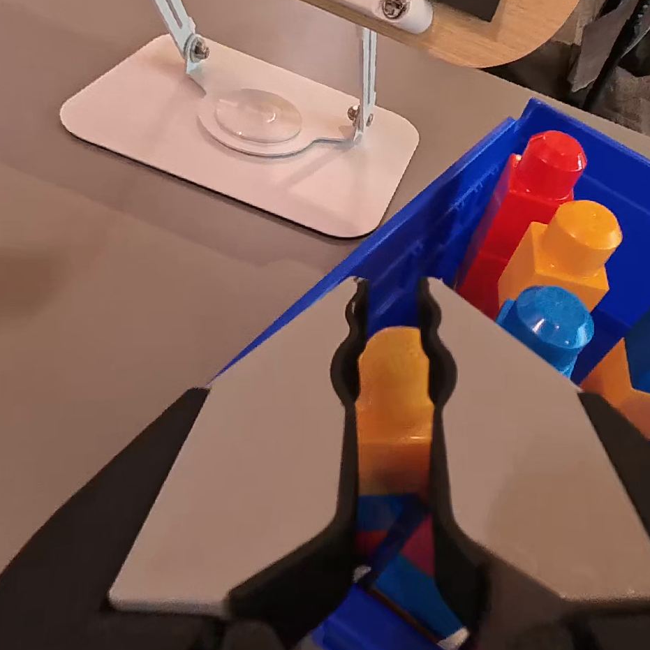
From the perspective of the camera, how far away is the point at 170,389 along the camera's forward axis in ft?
0.95

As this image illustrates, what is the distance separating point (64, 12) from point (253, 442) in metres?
0.52

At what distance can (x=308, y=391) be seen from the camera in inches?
3.77

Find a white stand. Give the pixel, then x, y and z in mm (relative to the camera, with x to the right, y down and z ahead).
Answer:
(247, 137), at (-52, -131, 412)

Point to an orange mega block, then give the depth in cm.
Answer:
[392, 399], 14.9 cm

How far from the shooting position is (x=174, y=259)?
0.34 metres

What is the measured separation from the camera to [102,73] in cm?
44.3

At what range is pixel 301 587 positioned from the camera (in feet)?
0.23

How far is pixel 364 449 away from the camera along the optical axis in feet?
0.50

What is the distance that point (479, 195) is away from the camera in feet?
1.05

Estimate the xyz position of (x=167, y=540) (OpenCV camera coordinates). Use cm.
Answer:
(-1.9, 2.7, 7.2)

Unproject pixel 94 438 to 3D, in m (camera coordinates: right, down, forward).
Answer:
(-0.102, 0.052, 0.269)

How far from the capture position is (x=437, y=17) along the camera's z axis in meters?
0.27
